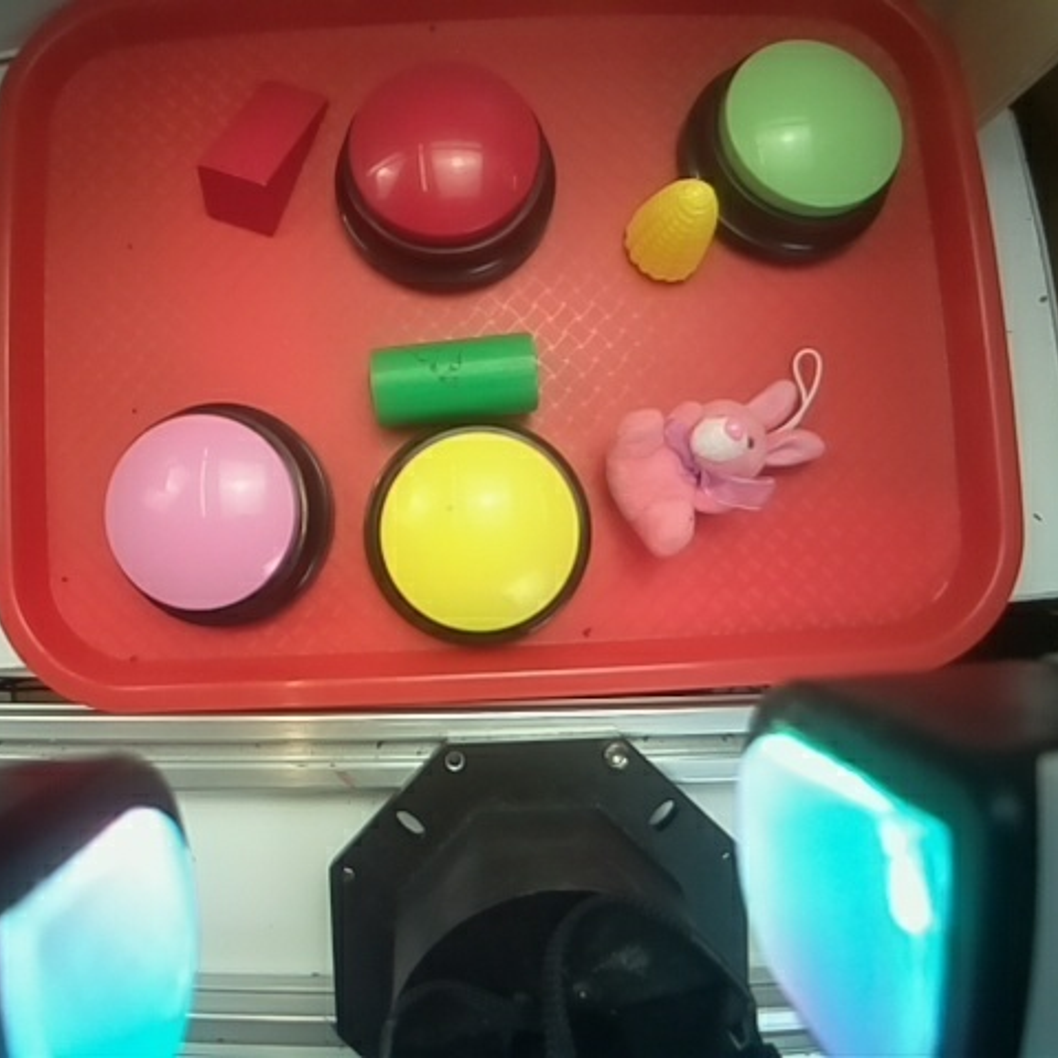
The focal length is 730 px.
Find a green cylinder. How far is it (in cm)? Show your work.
Pixel: (452, 380)
Edges: (372, 389), (538, 372)
Span in pixels = √((538 − 372)² + (389 − 372)²) = 167 px
Actual span ≈ 6.4 cm
Depth = focal length × actual span / span in pixels = 730 × 6.4 / 167 = 28.0 cm
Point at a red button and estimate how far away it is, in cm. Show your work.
Pixel: (444, 166)
Edges: (343, 182), (540, 133)
Span in pixels = √((540 − 343)² + (182 − 133)²) = 203 px
Actual span ≈ 7.9 cm
Depth = focal length × actual span / span in pixels = 730 × 7.9 / 203 = 28.4 cm
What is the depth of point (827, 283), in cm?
30.1
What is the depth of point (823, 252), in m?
0.294
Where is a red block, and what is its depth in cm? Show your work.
Pixel: (261, 157)
Edges: (227, 221), (284, 85)
Span in pixels = √((284 − 227)² + (221 − 85)²) = 147 px
Actual span ≈ 6.2 cm
Depth = focal length × actual span / span in pixels = 730 × 6.2 / 147 = 30.8 cm
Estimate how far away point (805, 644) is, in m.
0.291
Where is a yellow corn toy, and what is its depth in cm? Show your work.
Pixel: (675, 230)
Edges: (638, 270), (716, 192)
Span in pixels = √((716 − 638)² + (270 − 192)²) = 110 px
Actual span ≈ 4.2 cm
Depth = focal length × actual span / span in pixels = 730 × 4.2 / 110 = 27.9 cm
